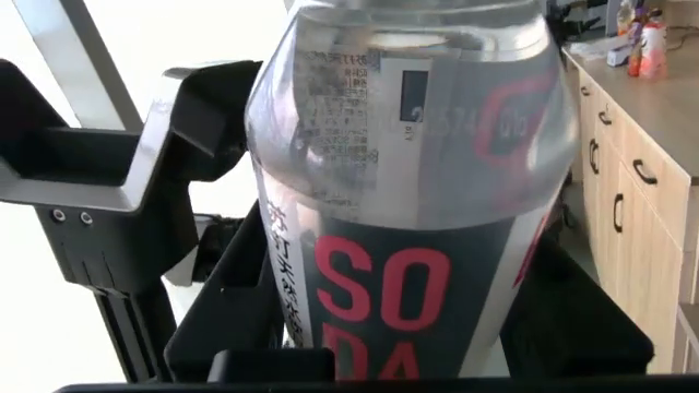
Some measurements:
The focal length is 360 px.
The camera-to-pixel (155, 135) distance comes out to 0.164m.
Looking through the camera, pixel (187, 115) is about 0.141m away.
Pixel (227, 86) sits 0.147m from the camera.
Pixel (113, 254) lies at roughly 0.219m from the camera.
